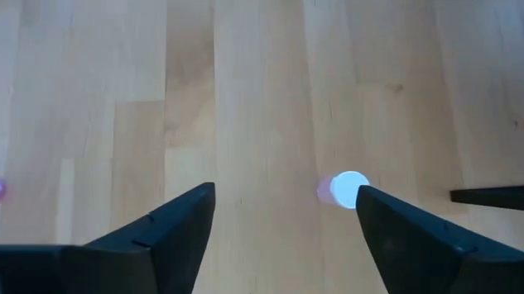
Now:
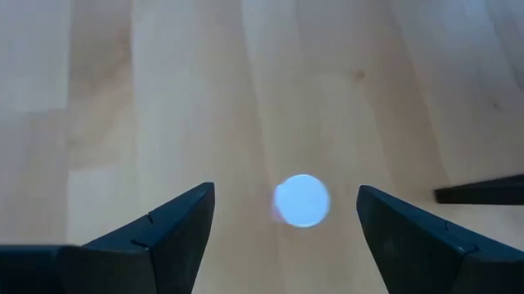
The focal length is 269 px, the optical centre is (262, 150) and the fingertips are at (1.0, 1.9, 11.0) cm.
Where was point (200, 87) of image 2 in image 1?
[267, 88]
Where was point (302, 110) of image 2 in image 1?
[348, 114]
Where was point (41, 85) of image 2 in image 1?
[145, 78]
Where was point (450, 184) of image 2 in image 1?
[464, 187]
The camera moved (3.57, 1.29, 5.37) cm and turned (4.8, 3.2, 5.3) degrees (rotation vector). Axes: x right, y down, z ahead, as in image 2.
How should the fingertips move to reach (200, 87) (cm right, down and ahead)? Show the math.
Same point in image 1: (267, 88)
Lens distortion: small
Corrected for the turn = (267, 88) rotated by (-4.8, -3.2, -5.3) degrees = (247, 112)
Parallax in x = 247 − 200 = 47 px
Pixels from centre = 247 − 262 = -15 px
Depth = (focal length × move right − pixels from centre × move ahead) ÷ parallax = (269 × 3.57 − (-15) × 5.37) ÷ 47 = (960.33 − (-80.55)) ÷ 47 = 1040.88 ÷ 47 = 22.1 cm
Right of the camera = (x − centre x) × depth ÷ focal length = (200 − 262) × 22.1 ÷ 269 = -5.1 cm
Down from the camera = (y − centre y) × depth ÷ focal length = (87 − 150) × 22.1 ÷ 269 = -5.2 cm
Offset = (right, down, depth) − fingertips = (-5.1, -5.2, 22.1) − (1.0, 1.9, 11.0) = (-6.1, -7.1, 11.1) cm
Between the fingers? no
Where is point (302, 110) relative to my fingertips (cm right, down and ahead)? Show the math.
Same point in image 1: (348, 114)
Lens distortion: small
Corrected for the turn = (348, 114) rotated by (-4.8, -3.2, -5.3) degrees = (329, 130)
Parallax in x = 329 − 302 = 27 px
Pixels from centre = 329 − 262 = 67 px
Depth = (focal length × move right − pixels from centre × move ahead) ÷ parallax = (269 × 3.57 − 67 × 5.37) ÷ 27 = (960.33 − 359.79) ÷ 27 = 600.54 ÷ 27 = 22.2 cm
Right of the camera = (x − centre x) × depth ÷ focal length = (302 − 262) × 22.2 ÷ 269 = 3.3 cm
Down from the camera = (y − centre y) × depth ÷ focal length = (110 − 150) × 22.2 ÷ 269 = -3.3 cm
Offset = (right, down, depth) − fingertips = (3.3, -3.3, 22.2) − (1.0, 1.9, 11.0) = (2.3, -5.2, 11.2) cm
Between the fingers? no
